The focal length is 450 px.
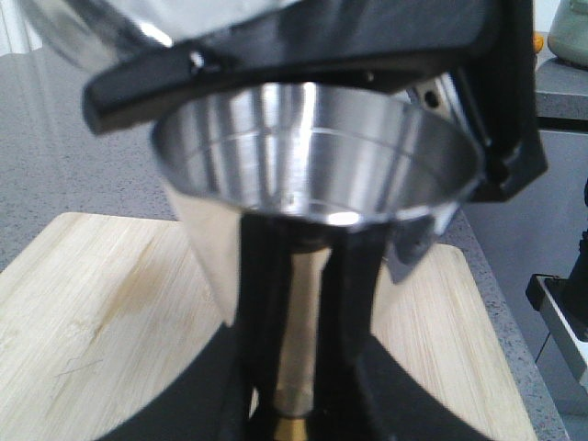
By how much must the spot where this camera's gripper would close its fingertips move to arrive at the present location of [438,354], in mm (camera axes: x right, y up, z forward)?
(73, -44, 114)

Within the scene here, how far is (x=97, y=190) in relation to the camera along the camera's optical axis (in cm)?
38.2

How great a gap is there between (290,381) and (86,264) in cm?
23.4

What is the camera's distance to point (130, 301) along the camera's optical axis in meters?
0.248

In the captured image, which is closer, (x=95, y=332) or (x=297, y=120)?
(x=297, y=120)

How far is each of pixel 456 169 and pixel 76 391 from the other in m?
0.194

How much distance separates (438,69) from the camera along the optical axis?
0.097m

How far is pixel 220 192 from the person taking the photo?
89 mm

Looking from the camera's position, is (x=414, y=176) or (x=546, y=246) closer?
(x=414, y=176)

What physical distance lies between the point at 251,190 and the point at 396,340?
172 mm

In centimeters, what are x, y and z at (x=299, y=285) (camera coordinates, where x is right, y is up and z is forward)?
(0.1, -1.0, 5.6)

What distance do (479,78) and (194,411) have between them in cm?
9.5

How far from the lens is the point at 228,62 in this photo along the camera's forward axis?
2.97 inches

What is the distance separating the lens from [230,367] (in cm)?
7.8

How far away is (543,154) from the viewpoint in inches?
4.36

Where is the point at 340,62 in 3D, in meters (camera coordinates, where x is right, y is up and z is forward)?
(0.008, 0.025, 0.082)

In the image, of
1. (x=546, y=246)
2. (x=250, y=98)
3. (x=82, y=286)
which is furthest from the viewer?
(x=546, y=246)

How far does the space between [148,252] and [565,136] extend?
70.4 centimetres

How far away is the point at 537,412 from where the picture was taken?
22.4cm

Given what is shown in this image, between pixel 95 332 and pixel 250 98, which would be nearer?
pixel 250 98

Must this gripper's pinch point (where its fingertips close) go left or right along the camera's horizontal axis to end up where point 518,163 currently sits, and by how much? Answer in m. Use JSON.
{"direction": "right", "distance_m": 0.053}

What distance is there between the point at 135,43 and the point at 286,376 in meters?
0.058

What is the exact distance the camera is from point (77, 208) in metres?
0.358

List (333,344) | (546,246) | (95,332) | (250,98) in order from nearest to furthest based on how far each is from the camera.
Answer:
(333,344) < (250,98) < (95,332) < (546,246)

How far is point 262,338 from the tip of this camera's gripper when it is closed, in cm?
5.2

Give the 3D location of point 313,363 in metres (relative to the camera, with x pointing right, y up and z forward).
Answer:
(0.003, -0.024, 0.069)

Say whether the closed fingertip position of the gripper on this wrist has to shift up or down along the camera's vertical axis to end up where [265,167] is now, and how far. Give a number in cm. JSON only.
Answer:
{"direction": "up", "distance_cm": 4.0}
